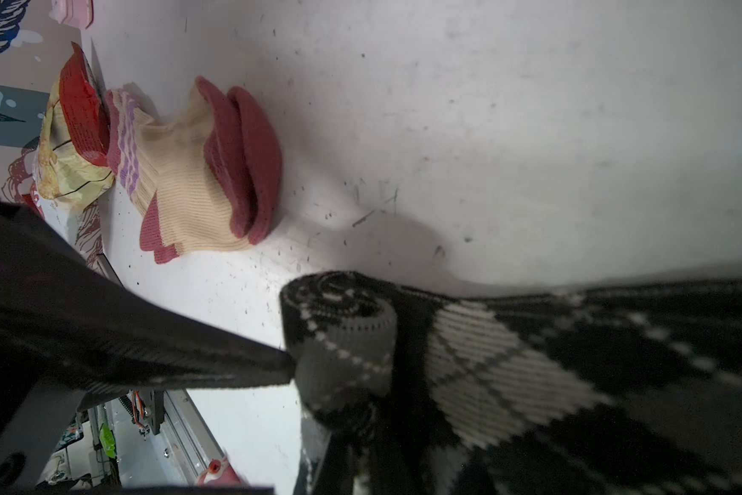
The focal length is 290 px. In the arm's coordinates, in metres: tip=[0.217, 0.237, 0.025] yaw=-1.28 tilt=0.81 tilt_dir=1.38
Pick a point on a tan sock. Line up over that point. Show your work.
Tan sock: pixel (194, 176)
Where the gripper would land: (359, 413)
Error right in the image: about -0.142 m
Error up in the image: about 0.082 m
Image right, in the arm's axes = (cos(yaw), sin(yaw)) = (cos(-1.28), sin(-1.28)) = (0.287, -0.958)
Image up, in the arm's axes = (-sin(yaw), cos(yaw)) = (0.958, 0.287)
Move = error right * image right + error up * image up = -0.142 * (0.287, -0.958) + 0.082 * (0.958, 0.287) = (0.038, 0.160) m
New position = tip + move = (0.217, 0.237) + (0.038, 0.160) = (0.255, 0.397) m
Distance to move = sqrt(0.038^2 + 0.160^2) = 0.164 m
Already lined up (within 0.02 m)? 0.164 >= 0.02, so no
